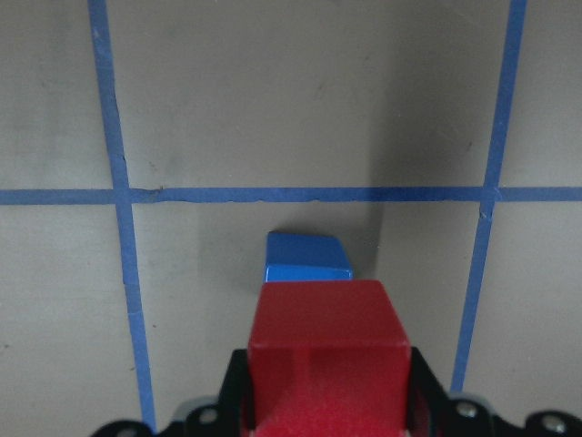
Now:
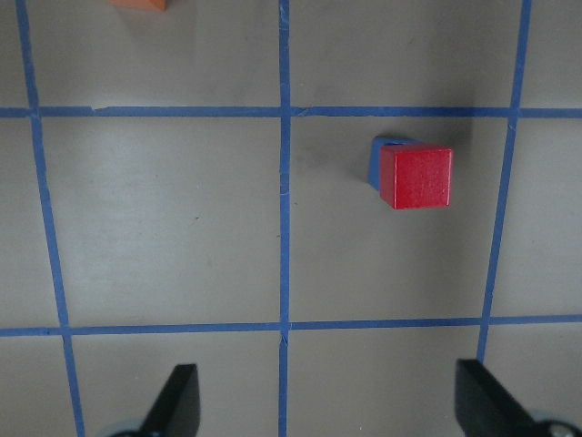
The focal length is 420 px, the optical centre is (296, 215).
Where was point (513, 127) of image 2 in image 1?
[488, 217]
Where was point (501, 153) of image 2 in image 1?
[469, 253]
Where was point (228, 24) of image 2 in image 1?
[9, 60]
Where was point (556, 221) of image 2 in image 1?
[550, 345]
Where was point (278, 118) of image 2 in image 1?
[112, 206]
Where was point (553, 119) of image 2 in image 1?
[551, 204]
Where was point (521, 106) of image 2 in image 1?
[502, 184]
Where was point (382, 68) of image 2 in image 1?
[274, 129]
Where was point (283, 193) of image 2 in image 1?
[133, 312]
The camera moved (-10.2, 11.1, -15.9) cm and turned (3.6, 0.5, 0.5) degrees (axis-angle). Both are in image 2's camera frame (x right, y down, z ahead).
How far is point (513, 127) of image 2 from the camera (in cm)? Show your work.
Match in image 1: (488, 217)
Lens distortion: small
Corrected for the turn = (488, 217) rotated by (-3.6, -0.5, -0.5) degrees = (484, 242)
Shift in y = 242 - 127 = 115 px
Pixels from centre = 242 - 215 = 27 px
Depth = (focal length * move down - pixels from centre * move ahead) / shift = (420 * 11.1 - 27 * (-15.9)) / 115 = (4662 - (-429.3)) / 115 = 5091.3 / 115 = 44.3 cm
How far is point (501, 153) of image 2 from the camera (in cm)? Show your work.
Match in image 1: (469, 253)
Lens distortion: small
Corrected for the turn = (469, 253) rotated by (-3.6, -0.5, -0.5) degrees = (466, 278)
Shift in y = 278 - 153 = 125 px
Pixels from centre = 278 - 215 = 63 px
Depth = (focal length * move down - pixels from centre * move ahead) / shift = (420 * 11.1 - 63 * (-15.9)) / 125 = (4662 - (-1001.7)) / 125 = 5663.7 / 125 = 45.3 cm
